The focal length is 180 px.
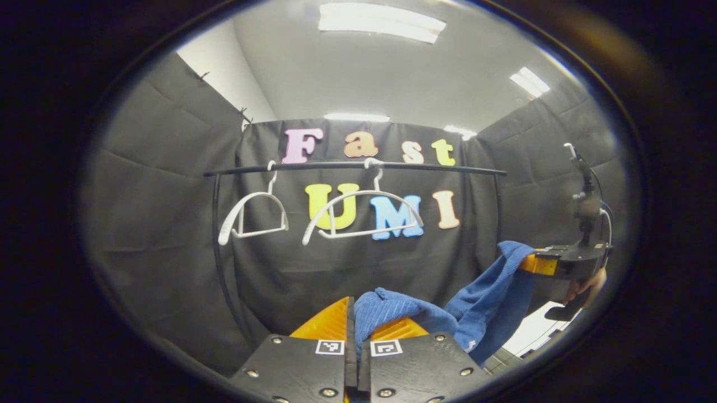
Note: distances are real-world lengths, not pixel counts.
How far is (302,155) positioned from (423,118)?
221.2 centimetres

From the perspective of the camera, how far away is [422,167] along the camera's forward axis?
1.513ft

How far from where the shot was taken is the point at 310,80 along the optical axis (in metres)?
1.771

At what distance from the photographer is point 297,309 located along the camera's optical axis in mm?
837

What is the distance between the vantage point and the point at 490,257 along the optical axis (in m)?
0.951

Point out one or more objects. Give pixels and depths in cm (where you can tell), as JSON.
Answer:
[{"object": "blue garment", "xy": [487, 291]}, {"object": "rack", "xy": [358, 165], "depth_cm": 43.6}]

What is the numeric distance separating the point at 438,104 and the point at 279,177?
91.76 inches

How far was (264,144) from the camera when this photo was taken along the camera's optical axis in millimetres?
1102

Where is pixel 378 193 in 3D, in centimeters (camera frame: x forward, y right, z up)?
(43.4, 5.0, 2.7)

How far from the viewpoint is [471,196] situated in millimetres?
1099

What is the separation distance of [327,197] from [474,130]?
273.7 cm

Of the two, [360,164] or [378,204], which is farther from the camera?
[378,204]

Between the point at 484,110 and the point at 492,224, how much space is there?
1993mm

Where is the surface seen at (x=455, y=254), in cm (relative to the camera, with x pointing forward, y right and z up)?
(103.8, 66.2, -39.0)

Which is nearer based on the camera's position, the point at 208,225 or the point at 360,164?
the point at 360,164

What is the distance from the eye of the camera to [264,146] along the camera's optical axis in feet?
3.598

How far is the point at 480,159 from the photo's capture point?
3.728 ft

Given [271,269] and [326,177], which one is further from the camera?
[326,177]
